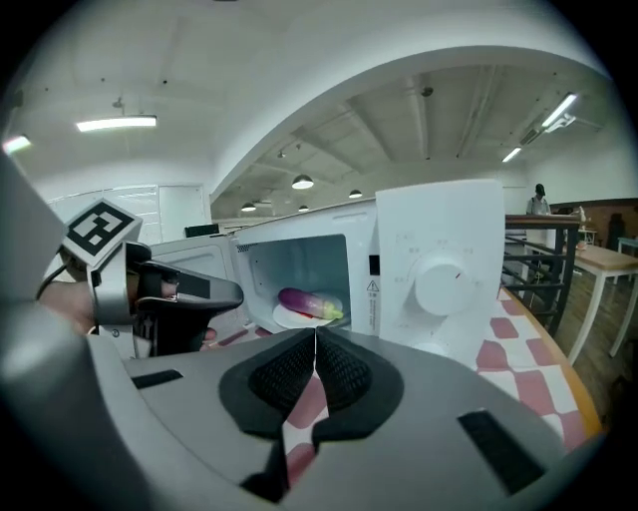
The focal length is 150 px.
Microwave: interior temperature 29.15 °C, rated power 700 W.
**Checking: how far is the white microwave near (x=439, y=270) from my camera right now? Give it in m. Return JSON.**
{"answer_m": 0.083}

**the depth at the spot near (x=200, y=262)? Give it in m. Return JSON.**
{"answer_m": 0.275}

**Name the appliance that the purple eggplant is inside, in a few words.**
The white microwave

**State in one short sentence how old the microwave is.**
I can't tell the microwave's age from the photo.

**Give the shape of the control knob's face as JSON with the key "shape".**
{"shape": "round"}

**From the camera, how far is the spot at pixel (x=259, y=346)? Give it in m. Return JSON.**
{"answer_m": 0.075}

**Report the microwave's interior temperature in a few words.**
29.15 °C

